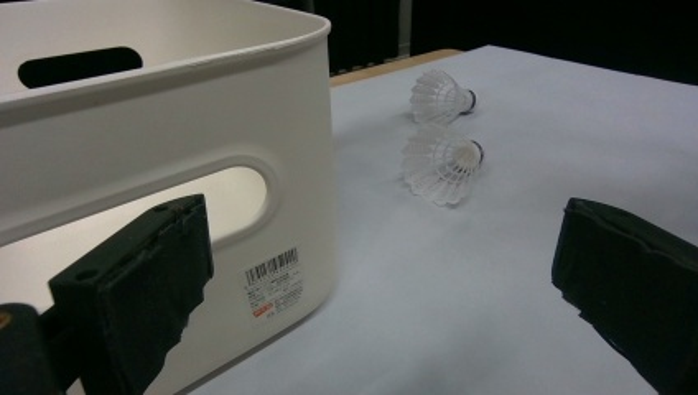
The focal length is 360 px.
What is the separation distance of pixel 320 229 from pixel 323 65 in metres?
0.074

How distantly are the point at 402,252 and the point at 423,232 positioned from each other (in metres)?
0.027

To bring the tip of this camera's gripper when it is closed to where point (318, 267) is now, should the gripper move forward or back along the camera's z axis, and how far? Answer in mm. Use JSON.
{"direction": "forward", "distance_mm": 69}

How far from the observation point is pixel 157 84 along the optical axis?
98 mm

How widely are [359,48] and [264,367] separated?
2.803 m

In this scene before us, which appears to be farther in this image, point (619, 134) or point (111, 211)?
point (619, 134)

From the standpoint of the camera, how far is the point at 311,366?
0.587 feet

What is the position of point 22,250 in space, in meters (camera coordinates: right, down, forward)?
(-0.229, 0.037, 0.248)

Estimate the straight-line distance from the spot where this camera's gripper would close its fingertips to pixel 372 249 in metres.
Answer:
0.136

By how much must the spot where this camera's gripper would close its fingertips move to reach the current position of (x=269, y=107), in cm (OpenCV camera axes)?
(-3.6, -3.8, 0.6)

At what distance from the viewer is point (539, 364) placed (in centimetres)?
17.6

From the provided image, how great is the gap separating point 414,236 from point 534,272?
7.9cm

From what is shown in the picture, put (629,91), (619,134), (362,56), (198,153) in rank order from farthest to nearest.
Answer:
(362,56)
(629,91)
(619,134)
(198,153)

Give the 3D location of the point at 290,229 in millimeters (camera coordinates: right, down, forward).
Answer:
(-25, 13, 153)

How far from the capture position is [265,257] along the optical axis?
5.95 inches

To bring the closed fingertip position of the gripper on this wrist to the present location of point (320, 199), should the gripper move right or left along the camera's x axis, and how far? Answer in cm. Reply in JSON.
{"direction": "left", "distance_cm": 2.3}

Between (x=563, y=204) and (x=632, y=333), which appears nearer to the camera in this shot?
(x=632, y=333)

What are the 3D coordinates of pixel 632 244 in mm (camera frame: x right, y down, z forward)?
(56, 9, 70)

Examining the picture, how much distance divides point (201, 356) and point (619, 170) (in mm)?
358

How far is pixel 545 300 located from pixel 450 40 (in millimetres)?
1302

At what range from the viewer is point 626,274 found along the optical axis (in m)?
0.072

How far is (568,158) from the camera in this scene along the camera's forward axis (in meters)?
0.335

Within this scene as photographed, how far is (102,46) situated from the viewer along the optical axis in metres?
0.282

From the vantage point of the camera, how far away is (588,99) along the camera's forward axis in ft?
1.472

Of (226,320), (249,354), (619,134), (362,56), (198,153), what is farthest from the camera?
(362,56)

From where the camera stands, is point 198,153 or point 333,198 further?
point 333,198

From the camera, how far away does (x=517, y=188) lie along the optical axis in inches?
11.75
